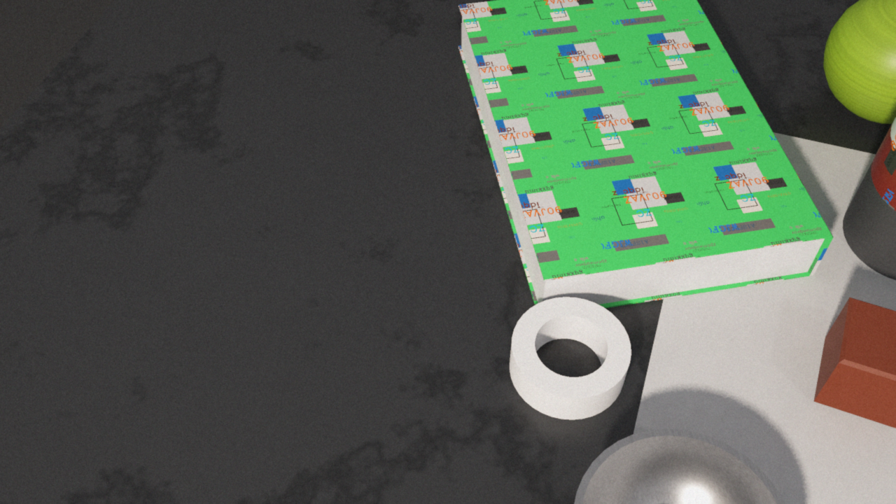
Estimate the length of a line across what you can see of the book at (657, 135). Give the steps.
Physical span ≈ 14.2 cm
Opposite edges: (493, 162), (765, 119)
Apparent span = √((765 - 493)² + (162 - 119)²) = 275 px
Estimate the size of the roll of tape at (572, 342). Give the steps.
Physical span ≈ 5.6 cm
Opposite edges: (554, 416), (583, 299)
Apparent span = √((583 - 554)² + (416 - 299)²) = 121 px
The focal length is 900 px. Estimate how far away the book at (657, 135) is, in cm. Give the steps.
Depth = focal length × physical span / apparent span = 900 × 14.2 / 275 = 46.5 cm
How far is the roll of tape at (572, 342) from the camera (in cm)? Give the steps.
Depth = focal length × physical span / apparent span = 900 × 5.6 / 121 = 41.7 cm
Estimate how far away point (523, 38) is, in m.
0.51
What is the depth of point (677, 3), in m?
0.53
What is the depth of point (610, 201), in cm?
43.3
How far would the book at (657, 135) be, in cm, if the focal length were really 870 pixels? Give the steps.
Depth = focal length × physical span / apparent span = 870 × 14.2 / 275 = 44.9 cm
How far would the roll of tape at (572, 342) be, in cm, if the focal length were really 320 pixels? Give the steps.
Depth = focal length × physical span / apparent span = 320 × 5.6 / 121 = 14.8 cm
